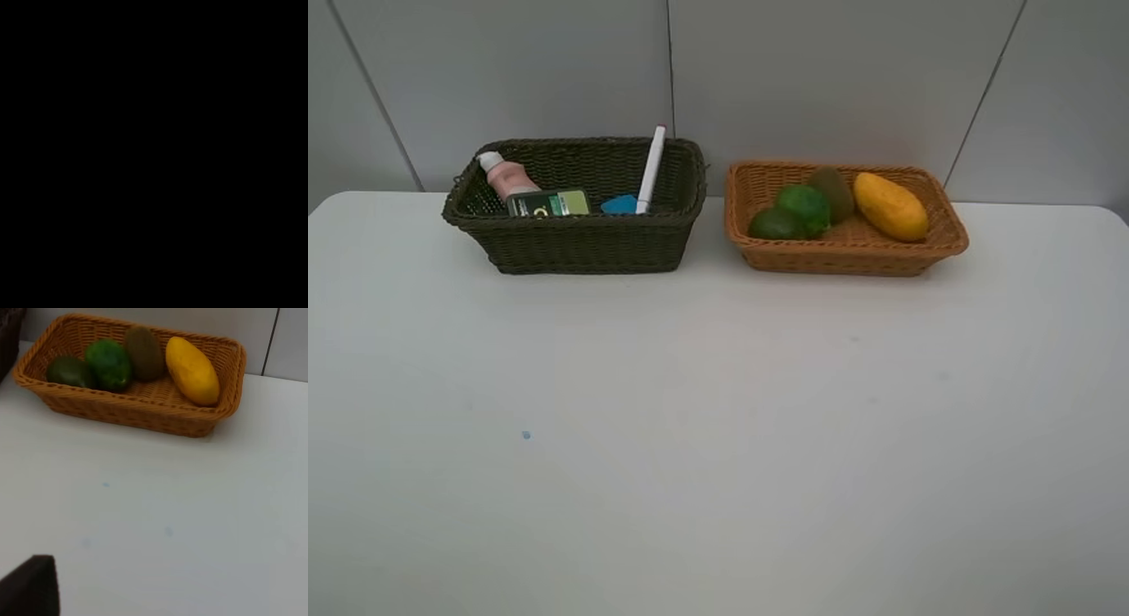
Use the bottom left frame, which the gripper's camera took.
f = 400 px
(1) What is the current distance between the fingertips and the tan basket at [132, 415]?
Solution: 438 mm.
